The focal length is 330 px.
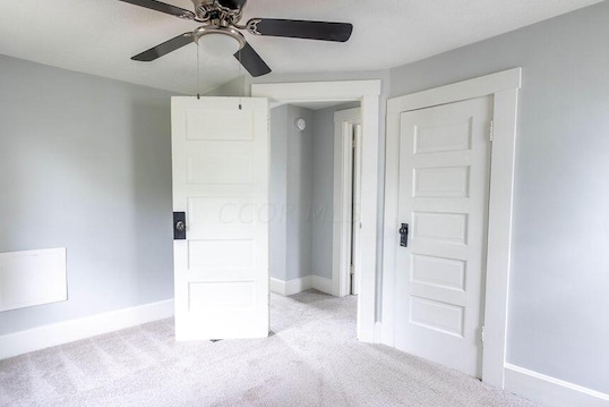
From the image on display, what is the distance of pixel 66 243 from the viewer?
2.58 meters

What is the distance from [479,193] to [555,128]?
0.52 m

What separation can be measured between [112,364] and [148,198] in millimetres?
1441

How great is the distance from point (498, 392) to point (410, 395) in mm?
559

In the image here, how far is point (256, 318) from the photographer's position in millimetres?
2687

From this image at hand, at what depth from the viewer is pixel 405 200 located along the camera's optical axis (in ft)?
8.36

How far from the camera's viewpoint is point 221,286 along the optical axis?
265cm

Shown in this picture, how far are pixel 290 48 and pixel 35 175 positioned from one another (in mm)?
2144

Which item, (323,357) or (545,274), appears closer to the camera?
(545,274)

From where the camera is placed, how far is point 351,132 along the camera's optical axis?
3.91m

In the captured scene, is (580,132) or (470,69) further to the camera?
(470,69)

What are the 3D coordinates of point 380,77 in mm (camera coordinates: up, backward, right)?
(991, -2659, 596)

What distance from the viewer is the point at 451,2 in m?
1.77

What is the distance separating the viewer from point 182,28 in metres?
2.02

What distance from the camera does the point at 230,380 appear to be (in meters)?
2.09

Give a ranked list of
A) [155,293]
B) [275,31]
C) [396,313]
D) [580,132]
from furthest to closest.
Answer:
[155,293] → [396,313] → [580,132] → [275,31]

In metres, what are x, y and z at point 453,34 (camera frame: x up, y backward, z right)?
(1.05, -2.12, 0.92)

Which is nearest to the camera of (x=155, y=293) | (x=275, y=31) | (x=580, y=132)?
(x=275, y=31)

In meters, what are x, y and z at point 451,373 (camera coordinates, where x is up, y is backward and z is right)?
(-1.17, -2.28, 1.00)

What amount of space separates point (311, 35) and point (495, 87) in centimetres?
126

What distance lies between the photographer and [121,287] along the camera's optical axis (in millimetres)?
2895

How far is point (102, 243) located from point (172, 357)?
1.20 metres

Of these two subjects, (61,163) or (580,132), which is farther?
(61,163)
